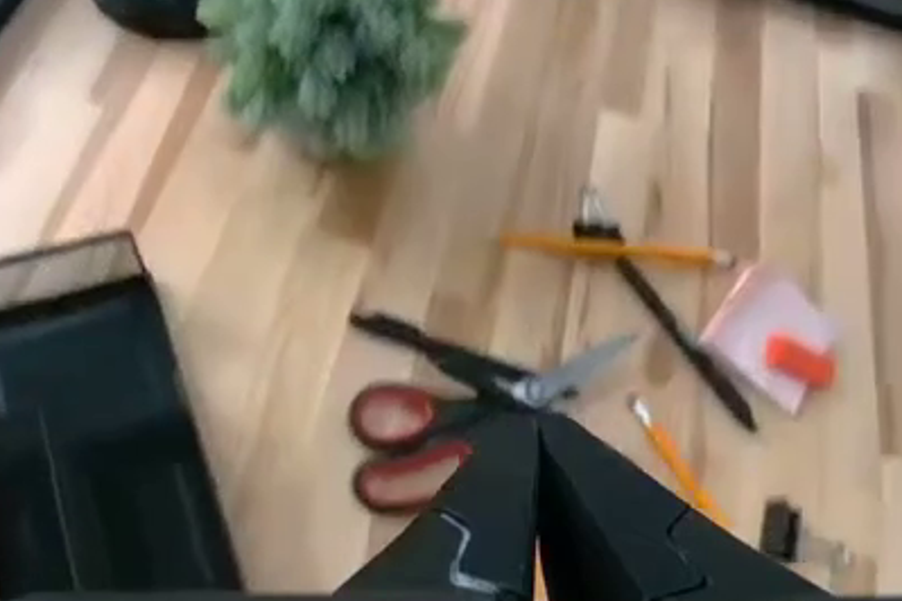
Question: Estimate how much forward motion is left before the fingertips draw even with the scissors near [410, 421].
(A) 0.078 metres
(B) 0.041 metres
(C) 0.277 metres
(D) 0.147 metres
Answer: C

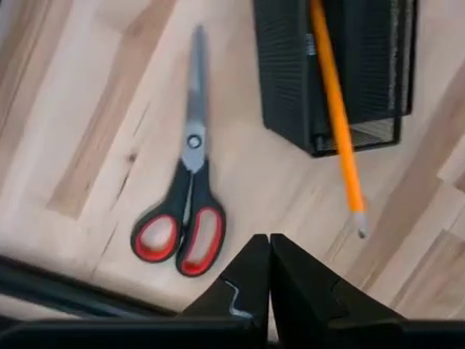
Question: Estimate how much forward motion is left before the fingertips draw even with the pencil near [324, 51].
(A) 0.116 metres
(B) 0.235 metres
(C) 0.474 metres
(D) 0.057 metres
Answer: A

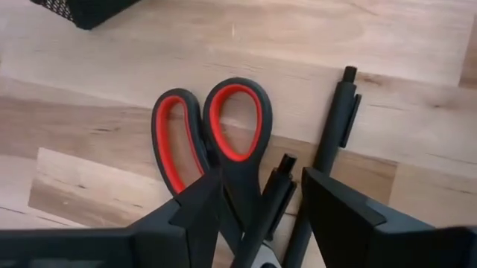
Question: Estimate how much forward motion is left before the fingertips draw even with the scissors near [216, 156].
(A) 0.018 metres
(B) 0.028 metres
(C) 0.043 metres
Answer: B

